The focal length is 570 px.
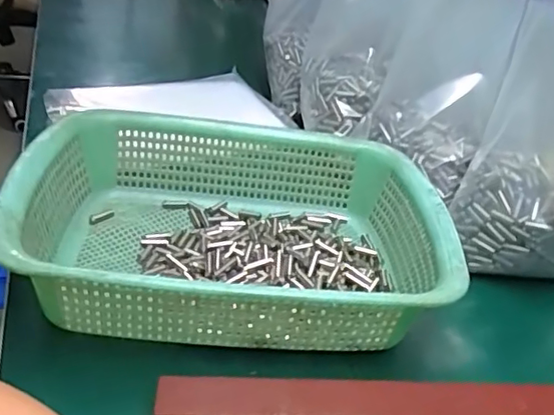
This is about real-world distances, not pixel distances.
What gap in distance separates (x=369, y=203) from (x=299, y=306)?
0.200 m

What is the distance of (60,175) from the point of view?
1.399ft

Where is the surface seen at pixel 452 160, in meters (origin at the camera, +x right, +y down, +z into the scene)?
(0.161, -0.043, 0.519)

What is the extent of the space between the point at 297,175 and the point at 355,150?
0.057 metres

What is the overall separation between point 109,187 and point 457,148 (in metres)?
0.318

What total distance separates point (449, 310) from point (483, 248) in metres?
0.062

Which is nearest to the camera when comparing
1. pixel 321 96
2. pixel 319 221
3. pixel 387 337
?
pixel 387 337

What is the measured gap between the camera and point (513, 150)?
49.6cm

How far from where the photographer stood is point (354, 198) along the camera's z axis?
0.522 m

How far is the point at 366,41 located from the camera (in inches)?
24.37

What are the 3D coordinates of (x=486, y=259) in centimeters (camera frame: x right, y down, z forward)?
(17.6, 4.4, 47.0)

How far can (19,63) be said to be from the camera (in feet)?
7.486

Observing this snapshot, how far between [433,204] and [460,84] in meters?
0.146

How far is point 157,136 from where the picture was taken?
1.602ft

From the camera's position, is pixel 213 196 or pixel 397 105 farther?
pixel 397 105

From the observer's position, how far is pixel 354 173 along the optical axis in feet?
1.685

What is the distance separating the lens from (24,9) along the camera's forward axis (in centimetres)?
201.9

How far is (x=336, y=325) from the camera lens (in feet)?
1.168

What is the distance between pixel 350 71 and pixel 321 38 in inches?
1.92

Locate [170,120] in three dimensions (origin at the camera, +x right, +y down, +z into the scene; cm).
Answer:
(-8.9, -7.3, 48.7)

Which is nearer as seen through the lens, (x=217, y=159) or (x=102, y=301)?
(x=102, y=301)

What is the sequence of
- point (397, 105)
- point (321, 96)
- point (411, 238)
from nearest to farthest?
point (411, 238)
point (397, 105)
point (321, 96)
